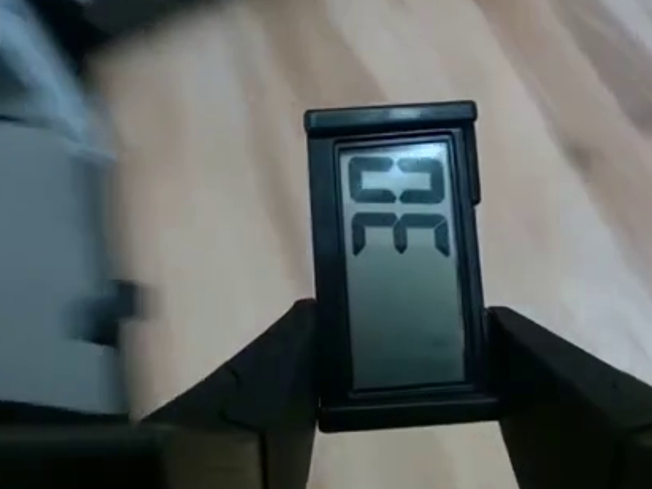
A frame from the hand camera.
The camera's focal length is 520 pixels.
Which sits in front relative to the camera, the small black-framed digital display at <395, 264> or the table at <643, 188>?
The small black-framed digital display.

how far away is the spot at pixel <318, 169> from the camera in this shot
Roughly 0.109 metres.

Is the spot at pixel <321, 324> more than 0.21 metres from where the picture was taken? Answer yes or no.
No.

